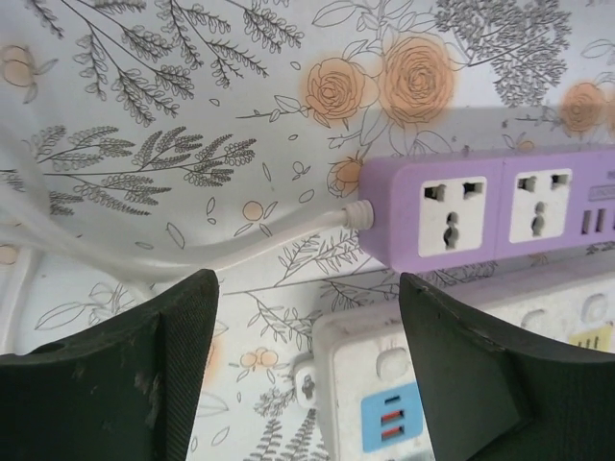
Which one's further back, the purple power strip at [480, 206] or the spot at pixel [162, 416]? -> The purple power strip at [480, 206] is further.
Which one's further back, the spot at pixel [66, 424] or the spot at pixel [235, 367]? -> The spot at pixel [235, 367] is further.
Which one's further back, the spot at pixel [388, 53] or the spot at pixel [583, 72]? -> The spot at pixel [583, 72] is further.
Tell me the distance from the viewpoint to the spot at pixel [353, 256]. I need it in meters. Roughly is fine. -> Approximately 0.19 m.
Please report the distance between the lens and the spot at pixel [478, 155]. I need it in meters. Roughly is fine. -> That's 0.18 m.
